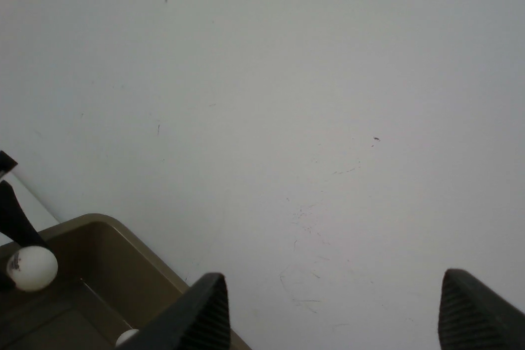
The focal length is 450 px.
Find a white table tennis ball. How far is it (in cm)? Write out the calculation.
Pixel: (32, 265)
Endpoints: (20, 249), (45, 286)
Span in the image = sqrt((45 - 20)**2 + (286 - 249)**2) = 45 px
Actual span ~ 4.2 cm
Depth = focal length * actual span / span in the image = 450 * 4.2 / 45 = 42.0 cm
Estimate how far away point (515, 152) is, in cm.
39.0
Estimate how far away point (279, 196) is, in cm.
49.3
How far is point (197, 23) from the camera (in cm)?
47.5
